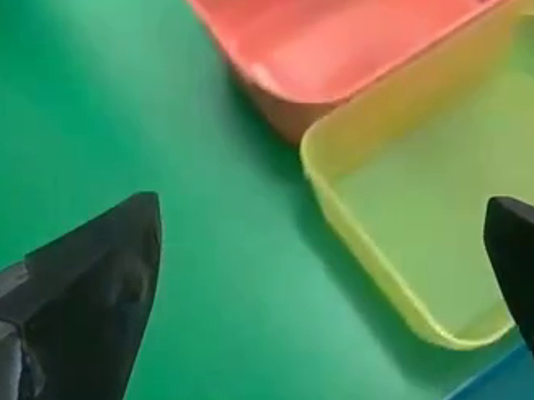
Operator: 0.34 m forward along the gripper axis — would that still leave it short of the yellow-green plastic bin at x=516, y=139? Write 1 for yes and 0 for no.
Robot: 0
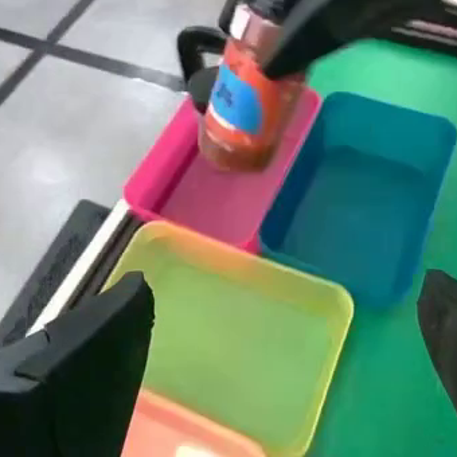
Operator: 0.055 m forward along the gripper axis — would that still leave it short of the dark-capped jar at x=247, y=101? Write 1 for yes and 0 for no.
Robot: 1
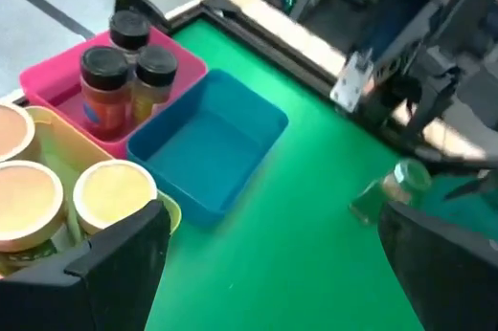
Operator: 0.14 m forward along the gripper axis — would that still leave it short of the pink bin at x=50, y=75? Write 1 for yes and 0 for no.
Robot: 1
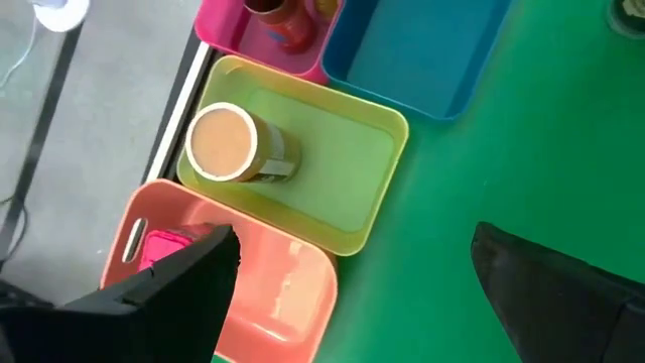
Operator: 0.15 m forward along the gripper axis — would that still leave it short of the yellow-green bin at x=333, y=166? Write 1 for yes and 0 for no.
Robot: 1
